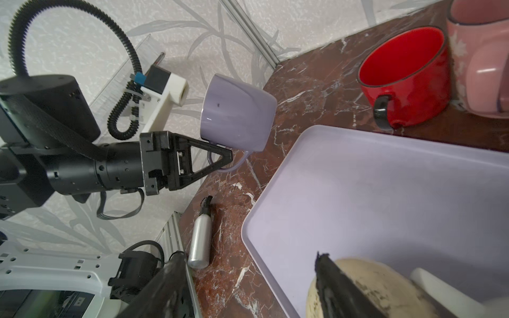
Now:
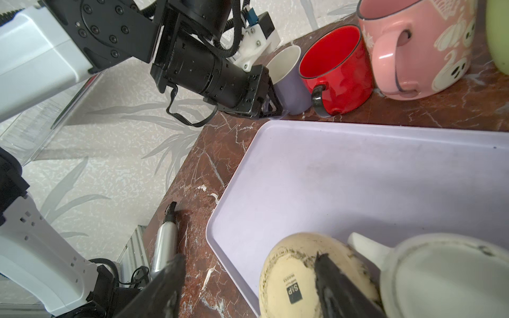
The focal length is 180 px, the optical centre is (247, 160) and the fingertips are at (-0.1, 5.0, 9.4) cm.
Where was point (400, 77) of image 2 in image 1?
[501, 95]
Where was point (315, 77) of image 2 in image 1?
[378, 86]
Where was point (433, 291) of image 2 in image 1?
out of view
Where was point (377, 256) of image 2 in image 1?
[463, 310]
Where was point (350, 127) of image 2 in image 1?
[415, 143]
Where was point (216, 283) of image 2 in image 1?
[249, 283]
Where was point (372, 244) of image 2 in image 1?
[453, 292]
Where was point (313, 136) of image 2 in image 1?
[366, 148]
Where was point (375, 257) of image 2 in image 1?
[458, 310]
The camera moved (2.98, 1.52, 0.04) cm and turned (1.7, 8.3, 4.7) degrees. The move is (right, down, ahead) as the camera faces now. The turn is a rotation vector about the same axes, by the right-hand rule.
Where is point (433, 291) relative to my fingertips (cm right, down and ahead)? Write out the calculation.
Match in image 1: out of view, so can't triangulate
Depth by eye ≈ 8.3 cm
Right of the camera ≈ 8.6 cm
Down from the camera ≈ 5.7 cm
From the fingertips = (right, down, depth) − fingertips = (8.6, 5.7, 8.3) − (-0.1, 5.0, 9.4) = (8.7, 0.7, -1.1) cm
Would closing now pinch that exact spot? no
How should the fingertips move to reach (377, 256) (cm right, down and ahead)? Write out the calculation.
Match in image 1: (463, 310)
Lens distortion: small
With the camera's turn undone = (463, 310) rotated by (-1.7, -8.3, -4.7) degrees = (422, 281)
Parallax in x = 422 − 377 = 45 px
Pixels from centre = 422 − 247 = 175 px
Depth = (focal length × move right − pixels from centre × move ahead) ÷ parallax = (180 × 2.98 − 175 × 0.04) ÷ 45 = (536.4 − 7) ÷ 45 = 529.4 ÷ 45 = 11.8 cm
Right of the camera ≈ 8.6 cm
Down from the camera ≈ 5.9 cm
From the fingertips = (right, down, depth) − fingertips = (8.6, 5.9, 11.8) − (-0.1, 5.0, 9.4) = (8.7, 0.9, 2.4) cm
Would closing now pinch that exact spot? no
